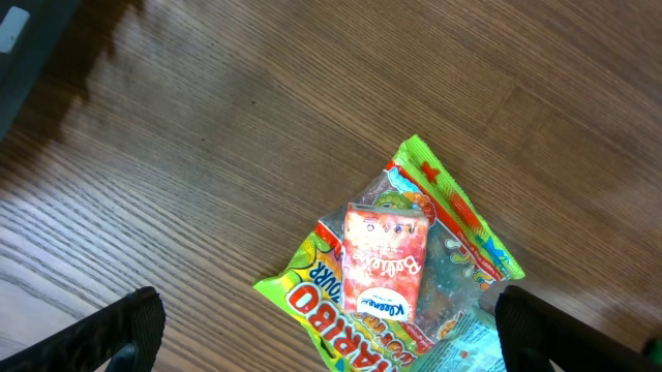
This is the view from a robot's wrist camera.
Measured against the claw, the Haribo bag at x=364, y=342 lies right.
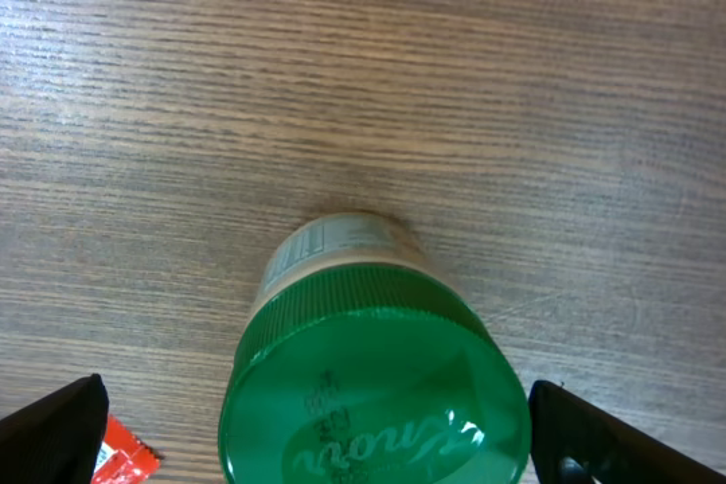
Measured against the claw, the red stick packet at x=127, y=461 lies left.
